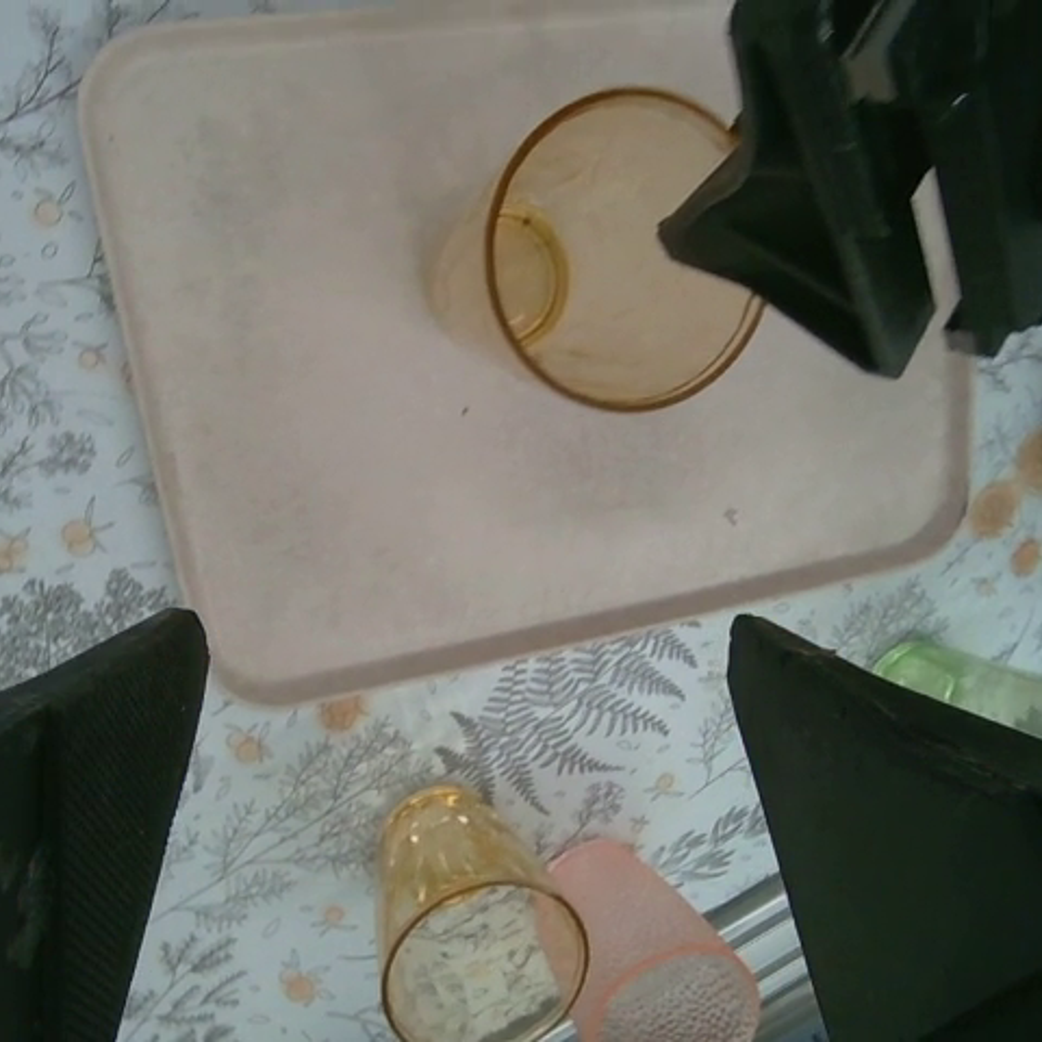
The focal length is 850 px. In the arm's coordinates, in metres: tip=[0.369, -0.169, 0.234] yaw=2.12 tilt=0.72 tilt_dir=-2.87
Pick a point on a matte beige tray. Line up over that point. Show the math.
Matte beige tray: at (394, 511)
Going straight down, the gripper lands at: (346, 477)
Error right in the image: about 0.020 m
Error up in the image: about -0.016 m
Image right, in the arm's axes = (cos(yaw), sin(yaw)) = (cos(2.12), sin(2.12)) = (-0.522, 0.853)
Image up, in the arm's axes = (-sin(yaw), cos(yaw)) = (-0.853, -0.522)
Move = error right * image right + error up * image up = 0.020 * (-0.522, 0.853) + (-0.016) * (-0.853, -0.522) = (0.003, 0.025) m
Goal = tip + move = (0.369, -0.169) + (0.003, 0.025) = (0.372, -0.144) m
Length of the move = sqrt(0.003^2 + 0.025^2) = 0.025 m
Lined up before the move (within 0.02 m)? 0.025 >= 0.02, so no
